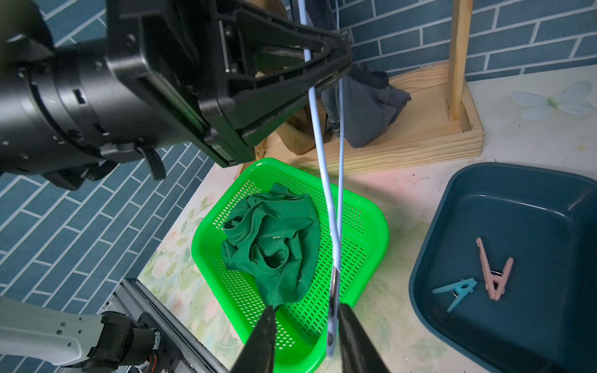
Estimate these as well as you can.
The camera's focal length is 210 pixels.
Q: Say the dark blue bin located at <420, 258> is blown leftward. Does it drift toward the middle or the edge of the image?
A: the middle
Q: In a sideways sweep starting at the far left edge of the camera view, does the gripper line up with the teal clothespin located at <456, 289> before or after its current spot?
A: after
